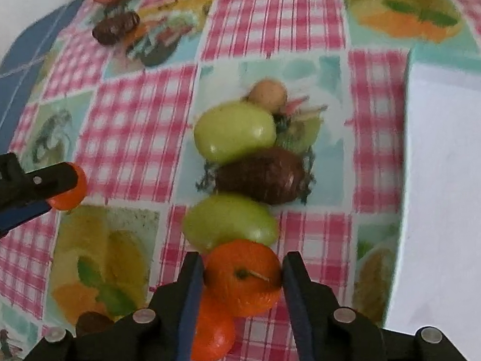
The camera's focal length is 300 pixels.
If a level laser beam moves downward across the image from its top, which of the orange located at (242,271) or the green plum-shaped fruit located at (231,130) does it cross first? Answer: the green plum-shaped fruit
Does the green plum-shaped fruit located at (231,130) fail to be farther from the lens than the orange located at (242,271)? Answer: no
